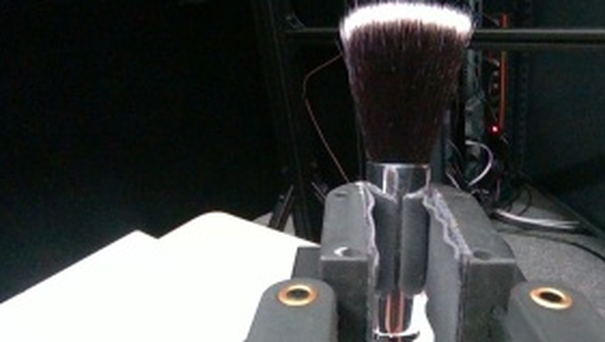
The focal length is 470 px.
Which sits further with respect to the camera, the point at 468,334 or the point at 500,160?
the point at 500,160

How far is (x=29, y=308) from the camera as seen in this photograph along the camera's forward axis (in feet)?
1.461

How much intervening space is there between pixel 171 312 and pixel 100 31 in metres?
0.750

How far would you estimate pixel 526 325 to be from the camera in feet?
0.194

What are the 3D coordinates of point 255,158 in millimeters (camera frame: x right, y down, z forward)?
(-124, -34, 1302)

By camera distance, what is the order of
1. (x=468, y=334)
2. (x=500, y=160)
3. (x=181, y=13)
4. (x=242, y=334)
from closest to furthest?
1. (x=468, y=334)
2. (x=242, y=334)
3. (x=181, y=13)
4. (x=500, y=160)

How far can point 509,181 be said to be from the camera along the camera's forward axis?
5.259ft

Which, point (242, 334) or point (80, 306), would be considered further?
point (80, 306)

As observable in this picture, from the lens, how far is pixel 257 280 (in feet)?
1.494

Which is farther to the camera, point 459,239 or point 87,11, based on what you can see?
point 87,11

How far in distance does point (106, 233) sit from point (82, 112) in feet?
0.846

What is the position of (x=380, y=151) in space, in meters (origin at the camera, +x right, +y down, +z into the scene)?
(0.015, -0.004, 0.088)

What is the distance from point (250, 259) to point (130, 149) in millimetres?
654

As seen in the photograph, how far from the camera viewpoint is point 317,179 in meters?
1.441

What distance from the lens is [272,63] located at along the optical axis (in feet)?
4.056

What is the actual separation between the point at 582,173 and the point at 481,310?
1.468 metres

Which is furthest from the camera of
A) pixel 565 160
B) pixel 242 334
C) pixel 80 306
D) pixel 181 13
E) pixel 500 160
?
pixel 500 160

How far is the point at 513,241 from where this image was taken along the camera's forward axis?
152.9 centimetres

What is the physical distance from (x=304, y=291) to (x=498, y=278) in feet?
0.095

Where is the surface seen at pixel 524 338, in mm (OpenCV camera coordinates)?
(30, 22, 59)

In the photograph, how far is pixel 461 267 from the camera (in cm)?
6.8

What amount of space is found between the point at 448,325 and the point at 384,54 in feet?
0.157

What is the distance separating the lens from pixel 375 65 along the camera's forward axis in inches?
3.31
